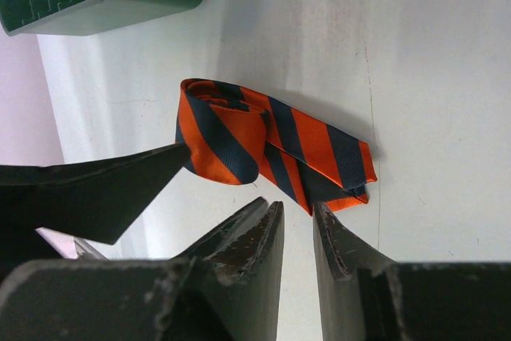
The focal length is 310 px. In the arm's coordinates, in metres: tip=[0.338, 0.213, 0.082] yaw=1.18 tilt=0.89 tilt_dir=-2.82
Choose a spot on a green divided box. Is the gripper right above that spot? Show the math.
Green divided box: at (54, 14)
Going straight down, the gripper lands at: (360, 178)
Error right in the picture ≈ -0.255 m
Error up in the picture ≈ 0.123 m
Picture right, in the arm's axes = (cos(yaw), sin(yaw)) = (cos(1.18), sin(1.18)) = (0.381, 0.925)
Picture up, in the arm's axes = (-sin(yaw), cos(yaw)) = (-0.925, 0.381)
Move = error right · picture right + error up · picture up = -0.255 · (0.381, 0.925) + 0.123 · (-0.925, 0.381) = (-0.211, -0.189) m
Target = tip + move = (0.338, 0.213) + (-0.211, -0.189) = (0.127, 0.024) m
Distance to move = √((-0.211)² + (-0.189)²) = 0.283 m
Lined up (within 0.02 m)? 0.283 ≥ 0.02, so no
